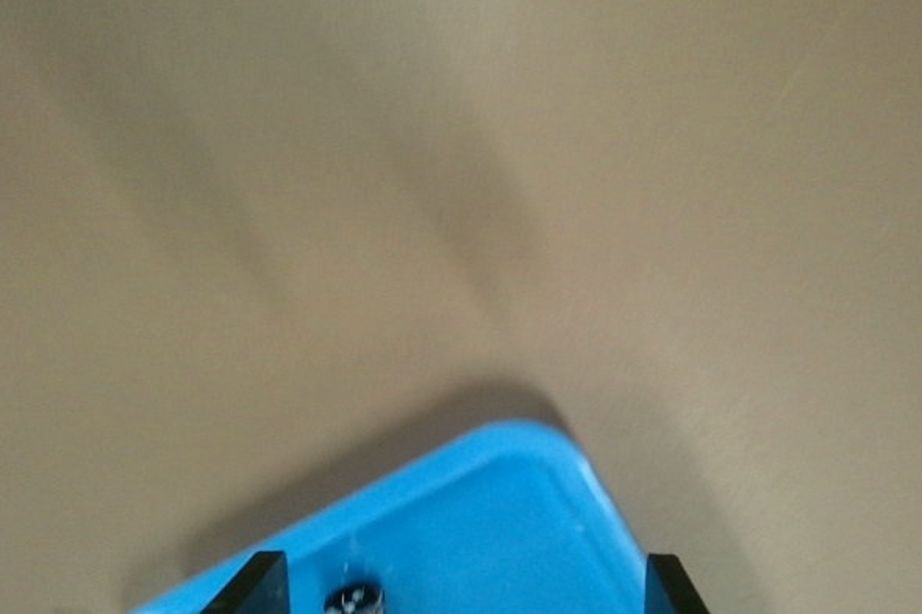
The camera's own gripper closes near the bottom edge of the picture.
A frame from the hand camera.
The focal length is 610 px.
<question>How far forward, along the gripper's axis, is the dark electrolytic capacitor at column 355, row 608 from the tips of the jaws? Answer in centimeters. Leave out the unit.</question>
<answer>13.5</answer>
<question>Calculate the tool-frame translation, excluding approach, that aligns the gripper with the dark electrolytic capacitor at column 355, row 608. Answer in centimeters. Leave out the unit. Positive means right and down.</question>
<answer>[-6.6, +7.7]</answer>
